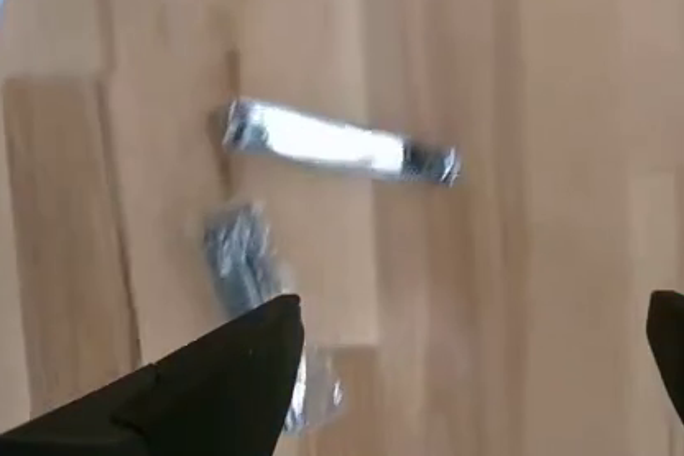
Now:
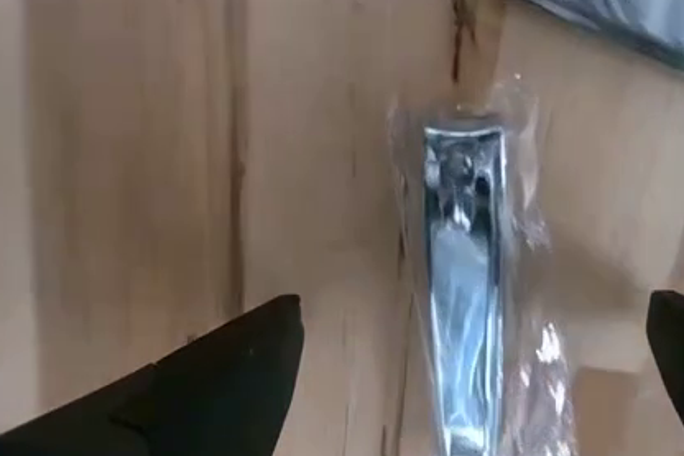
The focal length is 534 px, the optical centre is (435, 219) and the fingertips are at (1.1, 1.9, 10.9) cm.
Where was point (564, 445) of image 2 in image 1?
[340, 398]
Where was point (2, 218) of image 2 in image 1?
[7, 314]
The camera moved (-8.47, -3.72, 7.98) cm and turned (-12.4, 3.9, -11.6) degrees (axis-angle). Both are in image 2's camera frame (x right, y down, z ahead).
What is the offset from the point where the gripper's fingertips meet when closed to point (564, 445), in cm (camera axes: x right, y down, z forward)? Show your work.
Match in image 1: (340, 398)
Lens distortion: small
Without the rotation = (340, 398) rotated by (12.4, -3.9, 11.6) degrees = (285, 254)
Parallax in x = 285 - 564 = -279 px
Pixels from centre = 285 - 435 = -150 px
Depth = (focal length * move right - pixels from centre * move ahead) / parallax = (534 * (-8.47) - (-150) * 7.98) / (-279) = (-4522.98 - (-1197)) / (-279) = -3325.98 / (-279) = 11.9 cm
Right of the camera = (x - centre x) * depth / focal length = (564 - 435) * 11.9 / 534 = 2.9 cm
Down from the camera = (y - centre y) * depth / focal length = (445 - 219) * 11.9 / 534 = 5.0 cm
From the fingertips = (right, down, depth) - fingertips = (2.9, 5.0, 11.9) - (1.1, 1.9, 10.9) = (1.8, 3.1, 1.0) cm
Is that point where the fingertips would close? no
